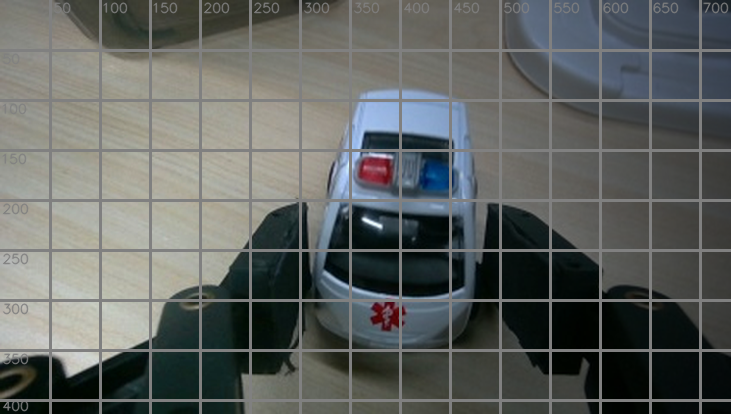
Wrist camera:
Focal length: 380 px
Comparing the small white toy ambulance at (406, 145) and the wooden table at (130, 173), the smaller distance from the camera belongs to the small white toy ambulance.
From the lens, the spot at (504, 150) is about 13.5 centimeters away.
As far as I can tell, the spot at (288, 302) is 7.5 centimeters from the camera.
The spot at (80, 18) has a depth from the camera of 14.6 centimeters.
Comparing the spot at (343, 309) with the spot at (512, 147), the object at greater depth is the spot at (512, 147).
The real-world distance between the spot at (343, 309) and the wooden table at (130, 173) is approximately 9.8 centimeters.
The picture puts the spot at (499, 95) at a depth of 14.9 centimeters.
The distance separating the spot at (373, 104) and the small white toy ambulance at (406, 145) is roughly 1.6 centimeters.
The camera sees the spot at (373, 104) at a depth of 9.7 centimeters.
